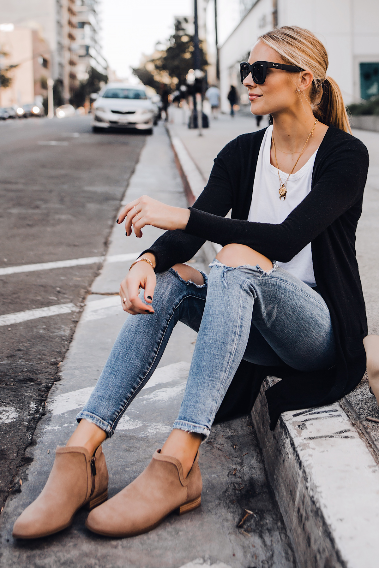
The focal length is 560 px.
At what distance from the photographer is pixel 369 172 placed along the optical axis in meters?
7.76

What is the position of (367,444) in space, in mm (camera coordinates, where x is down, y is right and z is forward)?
(499, 553, 1740)

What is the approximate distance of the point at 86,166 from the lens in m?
10.5

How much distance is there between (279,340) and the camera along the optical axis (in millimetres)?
1968

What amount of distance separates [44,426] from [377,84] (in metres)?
22.2

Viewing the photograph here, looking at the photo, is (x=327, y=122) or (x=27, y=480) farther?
(x=327, y=122)

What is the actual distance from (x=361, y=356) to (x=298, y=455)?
523 millimetres

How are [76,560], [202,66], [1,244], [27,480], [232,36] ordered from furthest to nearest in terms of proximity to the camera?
[202,66] > [232,36] > [1,244] > [27,480] > [76,560]

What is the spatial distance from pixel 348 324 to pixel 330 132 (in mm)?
776

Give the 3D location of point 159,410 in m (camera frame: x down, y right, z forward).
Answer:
(0.55, -0.13, 2.44)

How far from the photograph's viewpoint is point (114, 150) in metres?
13.0

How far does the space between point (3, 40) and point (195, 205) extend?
87.0 m

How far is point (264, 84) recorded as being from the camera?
219cm

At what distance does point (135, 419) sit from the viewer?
2.37 metres

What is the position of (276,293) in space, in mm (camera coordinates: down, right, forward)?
(34, 292, 1885)

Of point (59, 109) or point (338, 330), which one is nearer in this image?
point (338, 330)

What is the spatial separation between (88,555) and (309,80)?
1830 mm

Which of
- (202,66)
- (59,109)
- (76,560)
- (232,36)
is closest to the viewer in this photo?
(76,560)

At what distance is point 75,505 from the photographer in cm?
167

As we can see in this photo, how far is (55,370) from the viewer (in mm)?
2787

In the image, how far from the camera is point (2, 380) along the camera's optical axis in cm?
264

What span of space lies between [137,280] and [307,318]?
0.60 meters

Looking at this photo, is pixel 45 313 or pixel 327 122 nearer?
pixel 327 122
